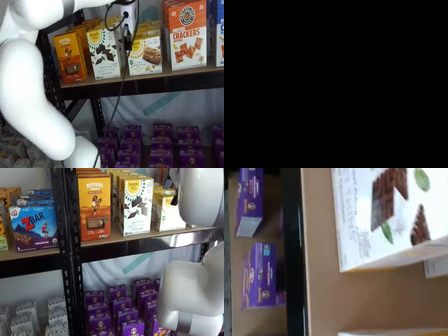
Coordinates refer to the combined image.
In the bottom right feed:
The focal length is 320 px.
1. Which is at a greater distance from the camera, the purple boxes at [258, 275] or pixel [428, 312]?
purple boxes at [258, 275]
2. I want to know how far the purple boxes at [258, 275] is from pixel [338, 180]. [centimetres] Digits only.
47.4
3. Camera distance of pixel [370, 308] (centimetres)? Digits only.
29.8
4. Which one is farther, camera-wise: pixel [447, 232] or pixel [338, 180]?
pixel [338, 180]
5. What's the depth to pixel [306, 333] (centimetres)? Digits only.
28.1
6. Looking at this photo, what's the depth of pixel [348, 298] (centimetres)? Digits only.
29.2
